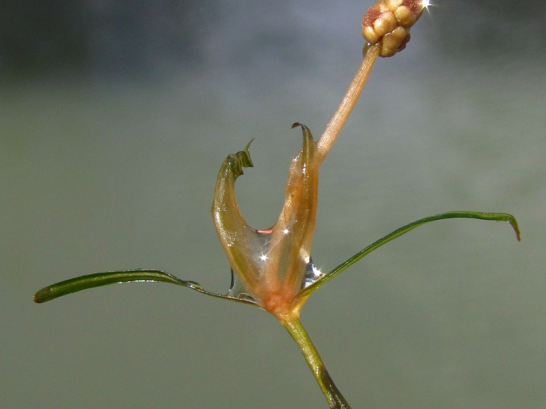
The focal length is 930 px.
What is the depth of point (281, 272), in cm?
6.3
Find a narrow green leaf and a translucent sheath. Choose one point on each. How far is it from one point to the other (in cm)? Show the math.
Narrow green leaf: at (120, 278), depth ≈ 6.0 cm
Translucent sheath: at (276, 245), depth ≈ 6.3 cm
Offset across the image ≈ 1.0 cm
Depth offset = 6.3 - 6.0 = 0.3 cm
Straight-line distance = √(offset across the image² + depth offset²) = √(1.0² + 0.3²) = 1.0 cm
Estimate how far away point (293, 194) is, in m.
0.063
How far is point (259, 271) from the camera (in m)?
0.063
